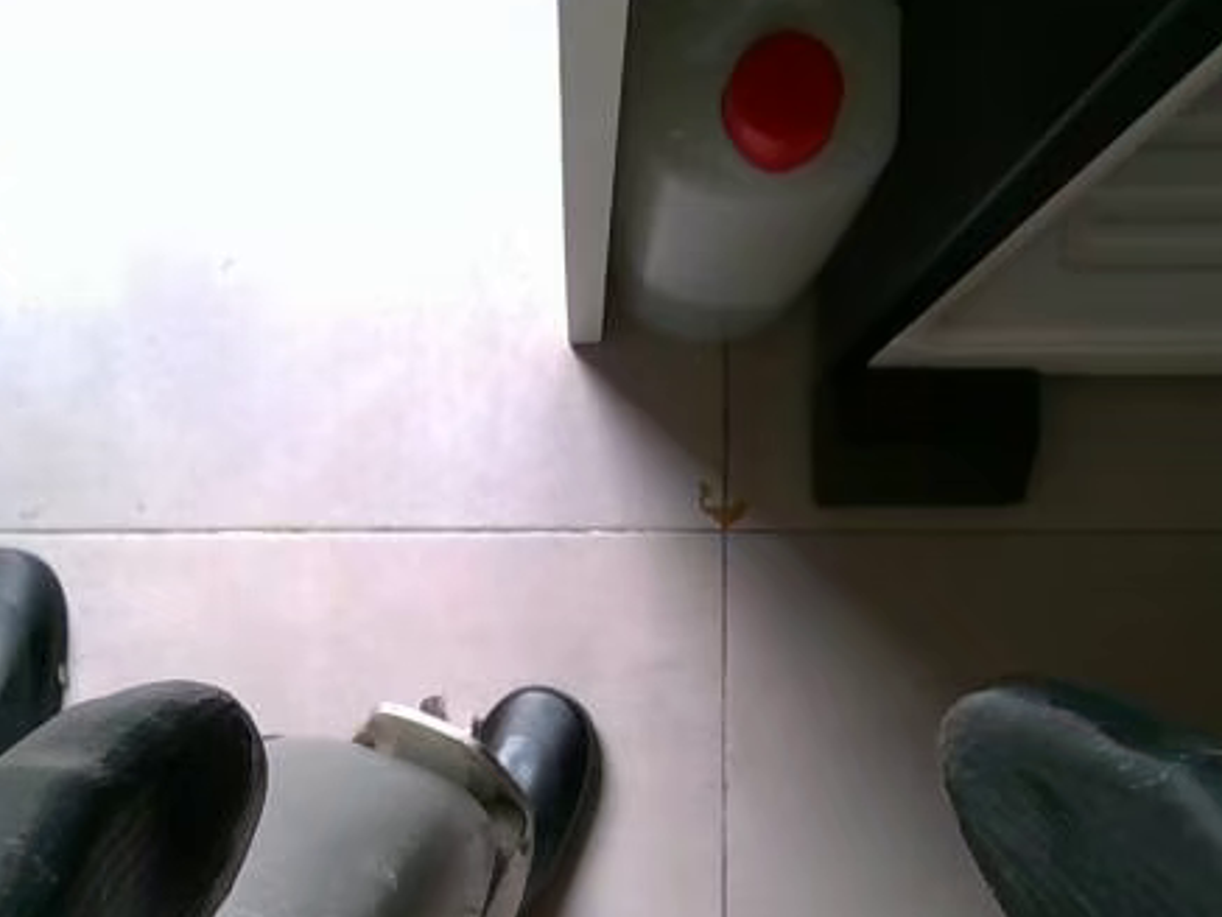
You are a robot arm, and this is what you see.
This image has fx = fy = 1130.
1. I need the width of the red cap at <764, 127>. Use a full sentence.
The red cap at <764, 127> measures 40 millimetres across.
2. From where this photo was taken, how far away is the red cap at <764, 127>? Use a full sentence.
The range from the camera to the red cap at <764, 127> is 392 millimetres.
